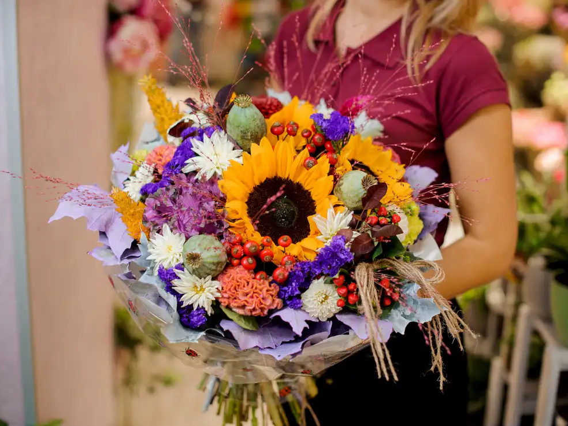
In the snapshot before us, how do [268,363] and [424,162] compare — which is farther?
[424,162]

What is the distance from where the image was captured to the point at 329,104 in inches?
42.5

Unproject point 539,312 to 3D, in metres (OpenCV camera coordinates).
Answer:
(0.76, 0.30, 1.59)

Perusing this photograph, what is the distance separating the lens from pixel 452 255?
0.97 m

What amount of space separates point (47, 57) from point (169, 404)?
5.24ft

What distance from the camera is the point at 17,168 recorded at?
1.04 m

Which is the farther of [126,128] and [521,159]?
[521,159]

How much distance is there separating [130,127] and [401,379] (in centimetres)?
144

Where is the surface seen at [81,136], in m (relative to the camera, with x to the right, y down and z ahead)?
(-0.58, -0.22, 1.52)

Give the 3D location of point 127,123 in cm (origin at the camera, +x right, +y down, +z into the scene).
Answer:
(-59, -34, 201)

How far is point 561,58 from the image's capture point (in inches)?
94.8

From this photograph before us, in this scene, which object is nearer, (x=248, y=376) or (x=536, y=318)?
(x=248, y=376)

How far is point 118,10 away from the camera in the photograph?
5.68ft

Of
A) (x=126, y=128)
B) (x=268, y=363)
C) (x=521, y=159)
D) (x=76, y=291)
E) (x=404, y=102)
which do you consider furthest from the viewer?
(x=521, y=159)

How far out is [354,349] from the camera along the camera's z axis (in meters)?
0.73

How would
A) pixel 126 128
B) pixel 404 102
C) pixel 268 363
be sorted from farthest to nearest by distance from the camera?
pixel 126 128
pixel 404 102
pixel 268 363

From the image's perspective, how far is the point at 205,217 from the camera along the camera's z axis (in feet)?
2.20

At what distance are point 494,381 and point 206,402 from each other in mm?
1337

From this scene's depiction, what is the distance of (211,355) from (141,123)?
6.01 feet

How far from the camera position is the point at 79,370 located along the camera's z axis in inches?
61.5

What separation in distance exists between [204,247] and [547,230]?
1318 millimetres

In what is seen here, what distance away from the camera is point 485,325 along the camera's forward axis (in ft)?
7.42

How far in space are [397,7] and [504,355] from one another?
4.46 feet
